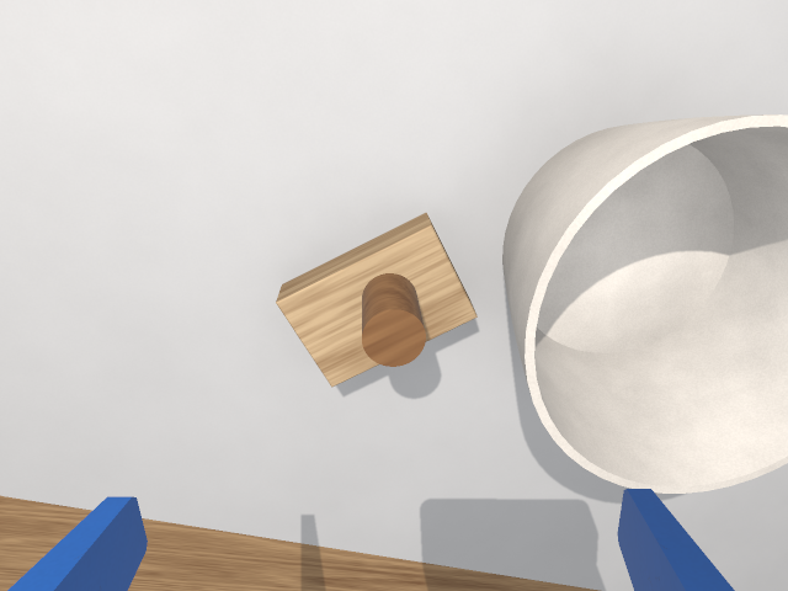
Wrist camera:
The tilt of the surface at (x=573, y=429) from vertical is 7 deg.
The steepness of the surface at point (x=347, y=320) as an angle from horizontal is 0 deg.
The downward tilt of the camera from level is 67 deg.
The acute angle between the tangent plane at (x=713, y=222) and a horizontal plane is 0 deg.
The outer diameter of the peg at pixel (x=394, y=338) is 2.1 centimeters.
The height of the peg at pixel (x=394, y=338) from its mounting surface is 3.4 centimeters.
